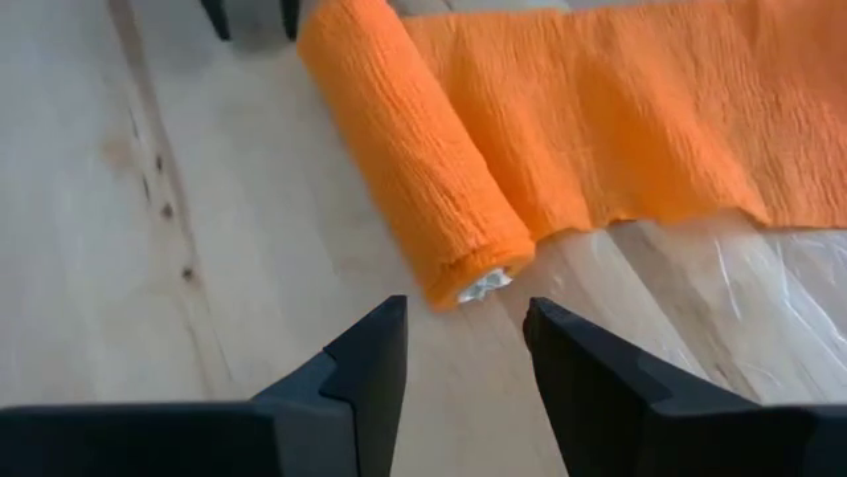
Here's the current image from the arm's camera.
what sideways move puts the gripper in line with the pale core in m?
Right: 0.006 meters.
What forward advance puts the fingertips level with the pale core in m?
0.021 meters.
